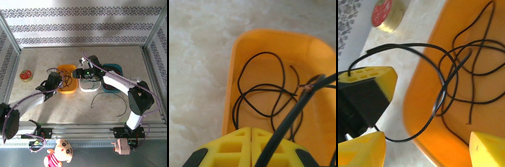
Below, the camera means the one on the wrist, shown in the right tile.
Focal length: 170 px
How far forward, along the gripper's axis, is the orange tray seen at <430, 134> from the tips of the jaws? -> Roughly 12.3 cm.
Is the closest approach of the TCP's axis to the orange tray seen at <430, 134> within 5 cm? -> No.
